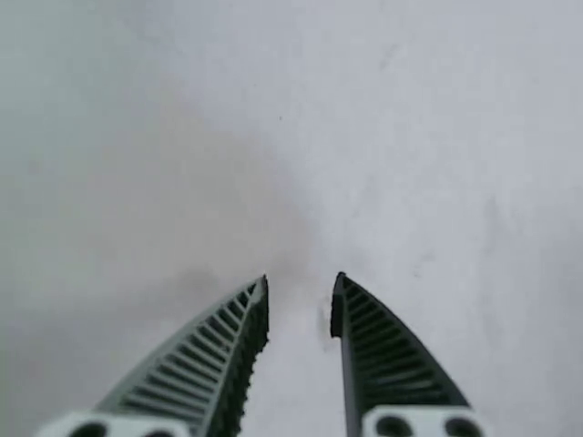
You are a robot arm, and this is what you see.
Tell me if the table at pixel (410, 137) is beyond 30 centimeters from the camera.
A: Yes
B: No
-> B
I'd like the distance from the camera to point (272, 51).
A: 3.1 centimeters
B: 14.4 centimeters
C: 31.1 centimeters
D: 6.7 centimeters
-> B
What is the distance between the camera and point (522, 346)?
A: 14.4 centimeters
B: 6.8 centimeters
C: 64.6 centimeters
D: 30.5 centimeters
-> A
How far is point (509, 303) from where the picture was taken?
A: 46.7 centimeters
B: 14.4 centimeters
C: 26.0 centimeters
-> B
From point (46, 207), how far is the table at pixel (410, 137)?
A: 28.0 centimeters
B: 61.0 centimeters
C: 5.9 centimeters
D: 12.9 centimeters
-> D
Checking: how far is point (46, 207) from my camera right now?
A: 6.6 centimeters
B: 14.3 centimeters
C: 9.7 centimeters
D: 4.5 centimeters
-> B
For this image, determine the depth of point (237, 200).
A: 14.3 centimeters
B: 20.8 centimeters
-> A
